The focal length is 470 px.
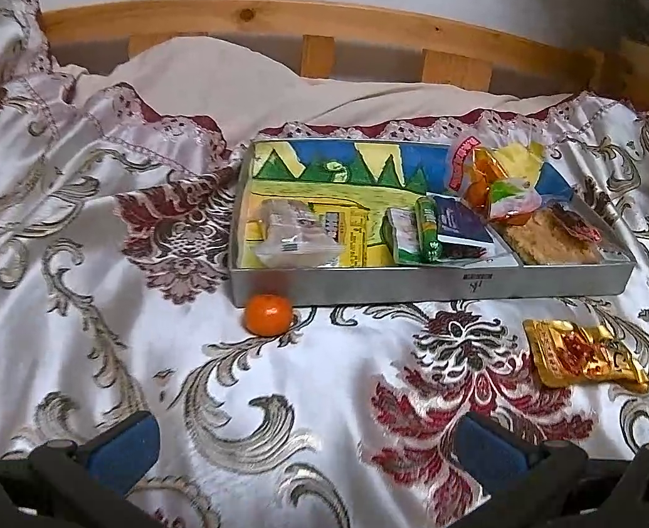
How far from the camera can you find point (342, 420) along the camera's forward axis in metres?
0.25

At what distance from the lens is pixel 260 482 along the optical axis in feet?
0.71

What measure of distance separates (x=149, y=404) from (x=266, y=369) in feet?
0.24

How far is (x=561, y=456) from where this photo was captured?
84 millimetres

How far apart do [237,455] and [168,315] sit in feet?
0.43

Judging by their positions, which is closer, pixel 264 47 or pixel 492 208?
pixel 492 208

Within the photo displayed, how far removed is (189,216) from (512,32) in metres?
0.66

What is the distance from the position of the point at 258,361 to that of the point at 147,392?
0.235 feet

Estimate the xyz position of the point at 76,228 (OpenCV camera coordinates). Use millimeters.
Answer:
(-187, -30, 317)

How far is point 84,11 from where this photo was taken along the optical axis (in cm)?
56.0

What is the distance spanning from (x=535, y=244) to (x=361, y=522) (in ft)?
0.97

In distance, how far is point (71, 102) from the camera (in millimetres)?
498

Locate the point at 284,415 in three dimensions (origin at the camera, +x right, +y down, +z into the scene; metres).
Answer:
(-0.022, 0.082, 0.245)

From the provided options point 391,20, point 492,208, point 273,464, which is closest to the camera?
point 273,464

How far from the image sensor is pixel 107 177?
1.296 feet

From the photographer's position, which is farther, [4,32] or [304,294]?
[4,32]

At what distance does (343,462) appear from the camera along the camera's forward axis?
0.23 metres

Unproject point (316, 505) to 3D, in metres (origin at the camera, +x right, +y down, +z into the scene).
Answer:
(-0.003, 0.120, 0.211)

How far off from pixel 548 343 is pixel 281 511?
219mm

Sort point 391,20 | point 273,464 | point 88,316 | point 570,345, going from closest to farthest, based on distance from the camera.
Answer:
point 273,464 → point 88,316 → point 570,345 → point 391,20

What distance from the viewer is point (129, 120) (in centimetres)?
48.7

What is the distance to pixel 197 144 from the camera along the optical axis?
1.621 feet

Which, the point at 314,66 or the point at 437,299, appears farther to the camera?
the point at 314,66
